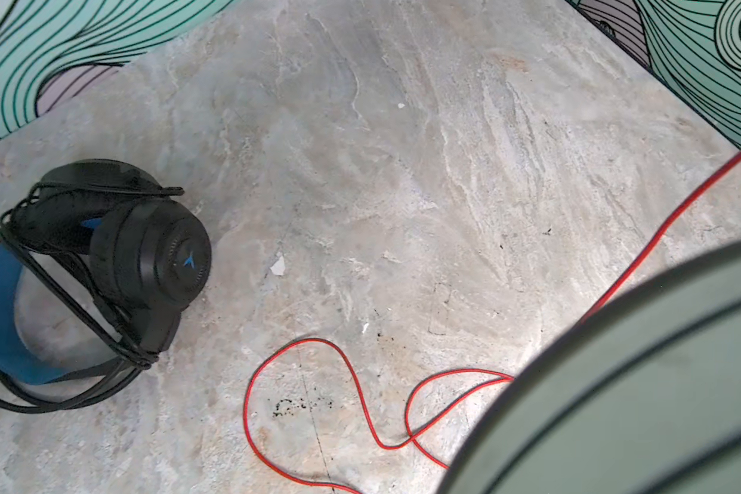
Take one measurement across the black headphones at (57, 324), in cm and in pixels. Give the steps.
Real size ~ 24.4 cm
Opposite edges: (8, 409), (147, 173)
Size in the image = sqrt((147 - 8)**2 + (409 - 173)**2) = 274 px
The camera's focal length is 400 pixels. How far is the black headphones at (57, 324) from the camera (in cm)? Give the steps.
Distance from the camera = focal length * real size / size in the image = 400 * 24.4 / 274 = 35.6 cm
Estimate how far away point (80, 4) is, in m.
0.437
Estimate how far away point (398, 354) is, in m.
0.424
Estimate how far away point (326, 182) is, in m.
0.471
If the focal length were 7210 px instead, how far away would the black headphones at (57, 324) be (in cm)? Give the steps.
Distance from the camera = focal length * real size / size in the image = 7210 * 24.4 / 274 = 642.1 cm
